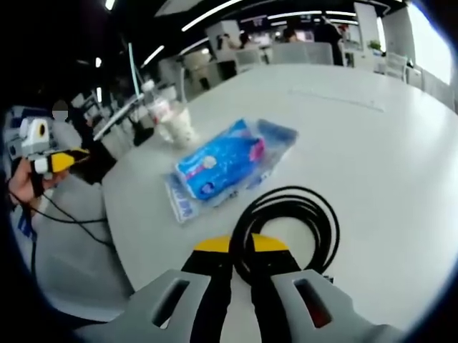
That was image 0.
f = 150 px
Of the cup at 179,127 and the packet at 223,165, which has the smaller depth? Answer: packet
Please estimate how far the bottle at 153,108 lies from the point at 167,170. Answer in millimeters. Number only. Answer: 154
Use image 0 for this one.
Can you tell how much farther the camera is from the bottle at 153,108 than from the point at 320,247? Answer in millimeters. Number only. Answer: 185
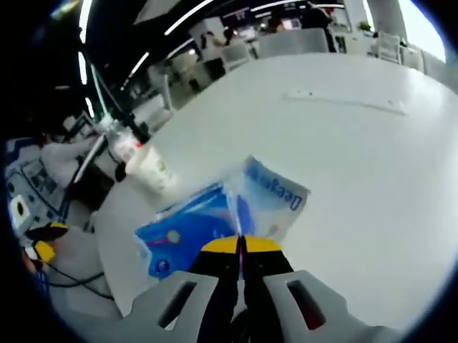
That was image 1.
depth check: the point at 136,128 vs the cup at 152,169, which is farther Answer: point at 136,128
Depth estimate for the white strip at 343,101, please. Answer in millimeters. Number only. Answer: 228
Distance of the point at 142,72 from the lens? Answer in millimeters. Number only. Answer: 2978
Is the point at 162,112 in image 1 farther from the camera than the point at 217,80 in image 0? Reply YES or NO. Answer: NO
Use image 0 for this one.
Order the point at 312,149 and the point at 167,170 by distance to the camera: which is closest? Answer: point at 312,149
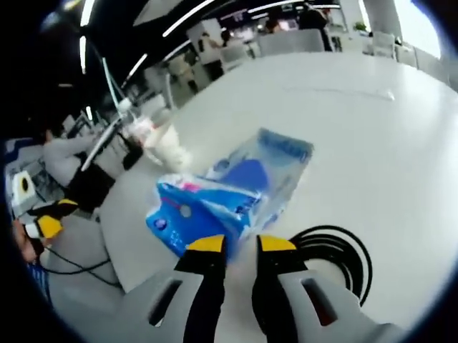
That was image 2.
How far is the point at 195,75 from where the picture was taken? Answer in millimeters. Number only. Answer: 3336
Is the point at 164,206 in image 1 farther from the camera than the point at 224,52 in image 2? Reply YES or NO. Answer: NO
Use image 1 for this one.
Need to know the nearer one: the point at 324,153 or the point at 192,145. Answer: point at 324,153
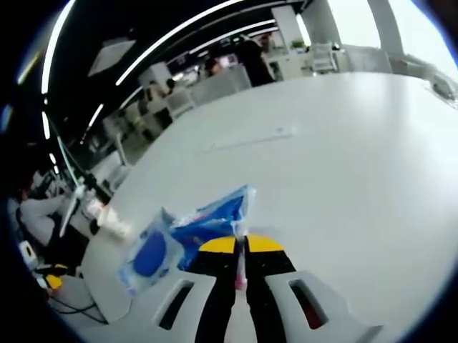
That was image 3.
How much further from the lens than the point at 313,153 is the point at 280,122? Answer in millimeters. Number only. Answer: 132
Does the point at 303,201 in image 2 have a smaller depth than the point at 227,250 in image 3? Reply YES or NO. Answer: NO
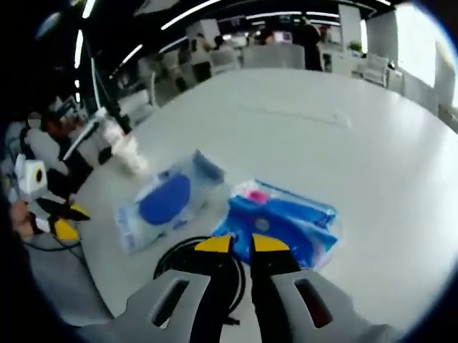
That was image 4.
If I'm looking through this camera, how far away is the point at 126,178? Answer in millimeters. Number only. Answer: 304
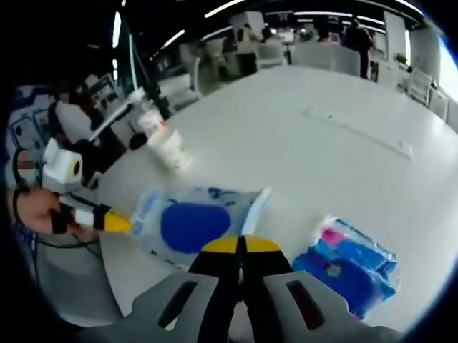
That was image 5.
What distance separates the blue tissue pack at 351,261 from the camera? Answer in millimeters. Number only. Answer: 93
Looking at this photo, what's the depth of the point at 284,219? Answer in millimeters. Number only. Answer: 176
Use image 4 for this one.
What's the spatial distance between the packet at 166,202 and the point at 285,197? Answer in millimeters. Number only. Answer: 181
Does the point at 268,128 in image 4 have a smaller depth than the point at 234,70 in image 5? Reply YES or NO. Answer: YES
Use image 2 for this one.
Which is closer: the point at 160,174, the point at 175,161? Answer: point at 175,161
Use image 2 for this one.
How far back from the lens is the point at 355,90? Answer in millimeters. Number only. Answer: 240
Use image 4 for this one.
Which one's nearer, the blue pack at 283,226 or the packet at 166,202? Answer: blue pack
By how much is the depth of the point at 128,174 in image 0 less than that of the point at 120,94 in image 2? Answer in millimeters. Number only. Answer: 105
